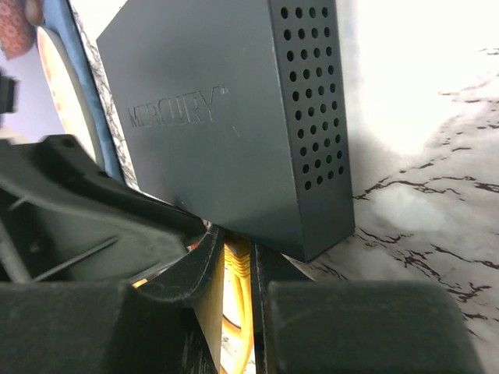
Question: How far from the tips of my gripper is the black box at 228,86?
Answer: 7.5 centimetres

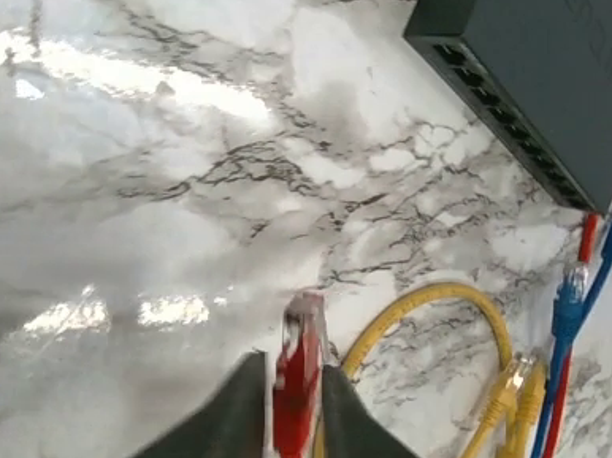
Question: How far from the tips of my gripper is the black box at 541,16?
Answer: 16.7 centimetres

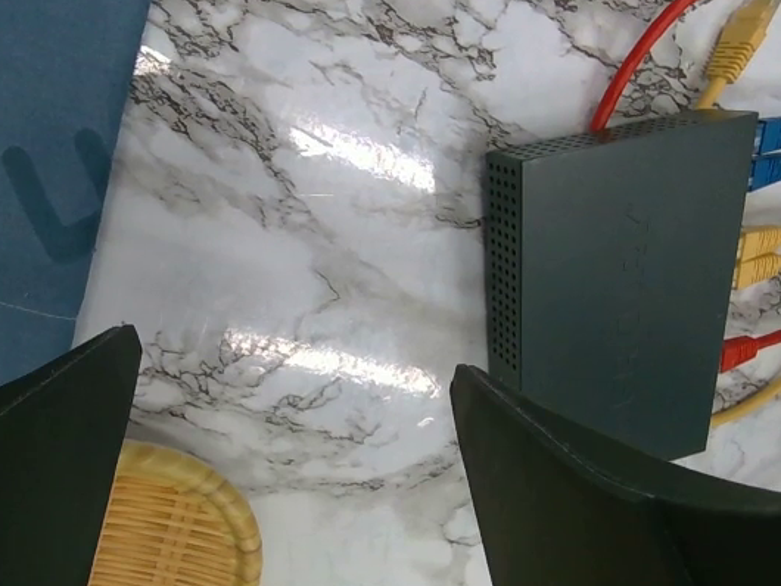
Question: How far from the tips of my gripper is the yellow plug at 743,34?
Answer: 23.9 centimetres

